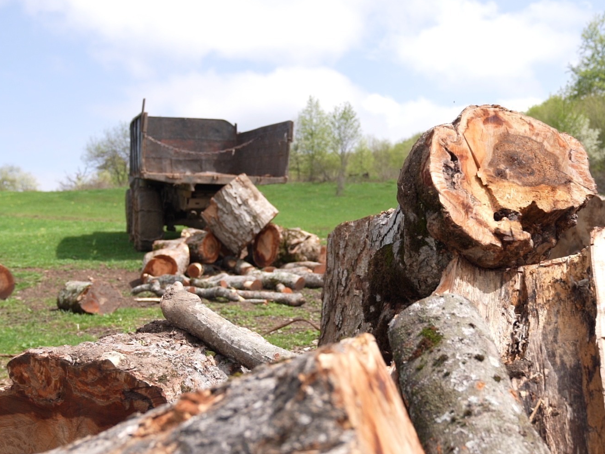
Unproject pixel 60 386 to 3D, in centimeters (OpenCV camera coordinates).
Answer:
(-116, 77, 302)

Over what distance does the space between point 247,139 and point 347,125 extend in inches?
1056

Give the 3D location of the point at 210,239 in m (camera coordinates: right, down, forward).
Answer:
(-1.62, 0.22, 11.00)

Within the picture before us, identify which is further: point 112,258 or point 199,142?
point 199,142

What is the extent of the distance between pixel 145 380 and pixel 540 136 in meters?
2.28

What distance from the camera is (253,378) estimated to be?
5.01ft

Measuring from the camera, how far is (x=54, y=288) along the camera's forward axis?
31.1 ft

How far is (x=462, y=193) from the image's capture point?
113 inches

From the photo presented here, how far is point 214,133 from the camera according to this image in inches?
608

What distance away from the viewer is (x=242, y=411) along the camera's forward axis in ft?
4.66

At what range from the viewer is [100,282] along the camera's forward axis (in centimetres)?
1003

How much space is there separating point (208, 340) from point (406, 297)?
1.15 metres

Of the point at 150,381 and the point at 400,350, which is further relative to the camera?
the point at 150,381

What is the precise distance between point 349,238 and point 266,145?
384 inches

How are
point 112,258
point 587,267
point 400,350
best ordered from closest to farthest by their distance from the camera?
point 400,350 → point 587,267 → point 112,258

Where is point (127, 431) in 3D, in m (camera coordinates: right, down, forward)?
(-0.44, 0.52, 1.57)

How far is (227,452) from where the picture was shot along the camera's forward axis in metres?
1.35

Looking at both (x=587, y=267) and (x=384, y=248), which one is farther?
(x=384, y=248)

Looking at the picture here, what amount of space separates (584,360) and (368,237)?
1641mm

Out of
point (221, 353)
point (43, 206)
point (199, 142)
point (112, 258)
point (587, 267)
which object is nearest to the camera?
point (587, 267)

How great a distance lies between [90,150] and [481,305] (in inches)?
2090

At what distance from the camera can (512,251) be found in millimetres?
2863

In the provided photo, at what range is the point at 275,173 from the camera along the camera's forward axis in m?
12.9
